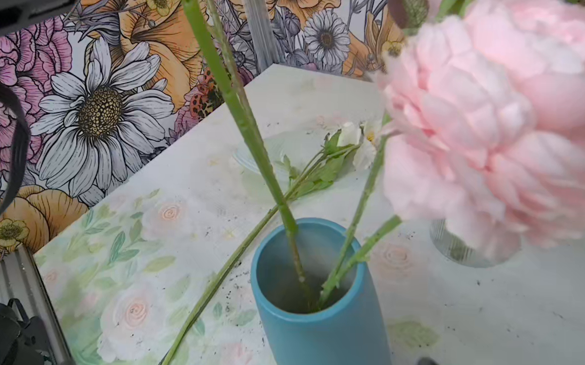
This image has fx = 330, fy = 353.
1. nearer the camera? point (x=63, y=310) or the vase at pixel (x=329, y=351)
The vase at pixel (x=329, y=351) is closer to the camera.
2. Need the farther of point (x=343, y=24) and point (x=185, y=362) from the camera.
My answer is point (x=343, y=24).
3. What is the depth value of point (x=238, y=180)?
It's 60.8 centimetres away.
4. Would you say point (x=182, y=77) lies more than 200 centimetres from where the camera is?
No
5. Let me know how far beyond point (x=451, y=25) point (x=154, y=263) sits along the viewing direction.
By about 41.1 centimetres.
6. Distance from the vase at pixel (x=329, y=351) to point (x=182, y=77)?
Around 71.5 centimetres, point to point.
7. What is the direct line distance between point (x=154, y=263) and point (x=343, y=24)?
I'd say 59.1 centimetres.
